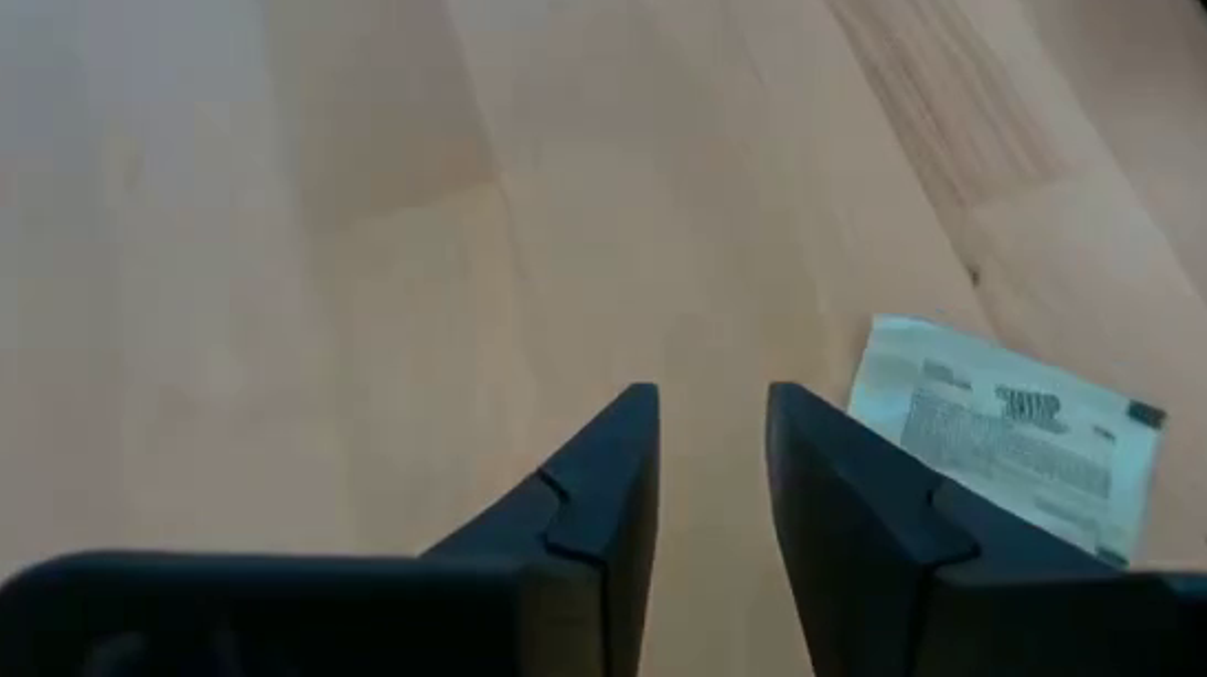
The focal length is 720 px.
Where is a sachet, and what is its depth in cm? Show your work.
Pixel: (1009, 439)
Opposite edges: (856, 375), (1151, 493)
Size in pixels = sqrt((1151 - 856)^2 + (493 - 375)^2) = 318 px
Actual size ≈ 6.3 cm
Depth = focal length * actual size / size in pixels = 720 * 6.3 / 318 = 14.3 cm
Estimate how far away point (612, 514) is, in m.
0.066
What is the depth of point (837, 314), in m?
0.158
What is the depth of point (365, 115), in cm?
17.7
